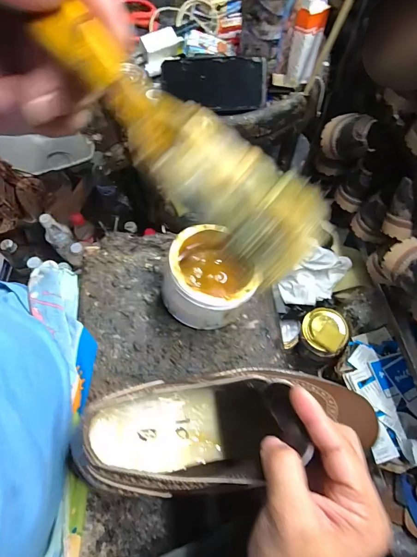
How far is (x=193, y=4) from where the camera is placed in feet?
1.867

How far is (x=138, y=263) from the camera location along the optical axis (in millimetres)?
429

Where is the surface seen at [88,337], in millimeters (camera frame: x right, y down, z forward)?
(-138, 68, 370)

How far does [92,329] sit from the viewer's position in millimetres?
376

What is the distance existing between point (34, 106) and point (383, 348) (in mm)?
791

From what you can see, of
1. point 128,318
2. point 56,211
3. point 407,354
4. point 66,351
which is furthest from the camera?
point 56,211

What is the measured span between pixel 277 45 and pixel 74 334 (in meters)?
0.489

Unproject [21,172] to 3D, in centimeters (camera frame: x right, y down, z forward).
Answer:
(-64.5, -36.5, 111.2)

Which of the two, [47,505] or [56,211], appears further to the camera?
[56,211]

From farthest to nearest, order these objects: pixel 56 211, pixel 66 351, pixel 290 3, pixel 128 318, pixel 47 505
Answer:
pixel 56 211 → pixel 290 3 → pixel 128 318 → pixel 66 351 → pixel 47 505

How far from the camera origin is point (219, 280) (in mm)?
388

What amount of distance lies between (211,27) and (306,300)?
0.575 meters

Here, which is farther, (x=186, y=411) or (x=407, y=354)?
(x=407, y=354)

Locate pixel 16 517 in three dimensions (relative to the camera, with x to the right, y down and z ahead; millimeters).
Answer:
(-137, 170, 229)

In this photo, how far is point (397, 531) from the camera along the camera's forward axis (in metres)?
0.607

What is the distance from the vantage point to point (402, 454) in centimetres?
63.1

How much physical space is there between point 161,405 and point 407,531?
61.8 centimetres

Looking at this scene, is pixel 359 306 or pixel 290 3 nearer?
pixel 290 3

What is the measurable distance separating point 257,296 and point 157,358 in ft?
0.528

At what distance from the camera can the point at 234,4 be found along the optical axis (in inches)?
22.21

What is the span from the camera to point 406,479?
0.637 meters

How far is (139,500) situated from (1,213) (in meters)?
0.936

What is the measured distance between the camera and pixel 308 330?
29.86 inches
